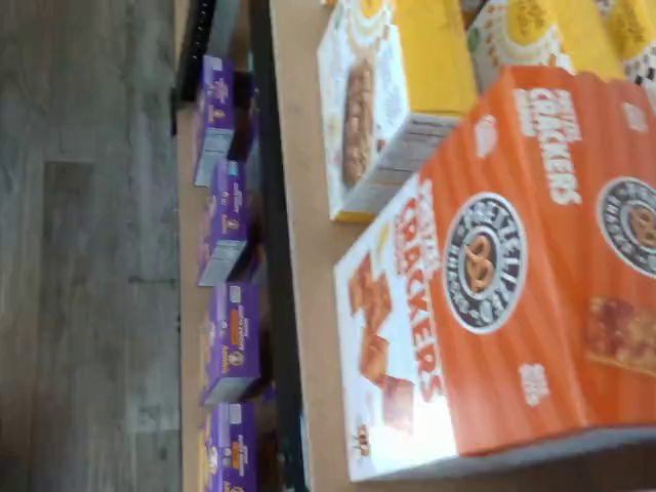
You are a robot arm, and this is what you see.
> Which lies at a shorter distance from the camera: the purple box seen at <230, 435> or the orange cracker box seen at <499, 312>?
the orange cracker box
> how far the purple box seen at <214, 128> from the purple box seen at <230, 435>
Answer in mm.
467 mm
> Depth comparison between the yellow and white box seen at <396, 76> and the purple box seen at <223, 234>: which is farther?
the purple box
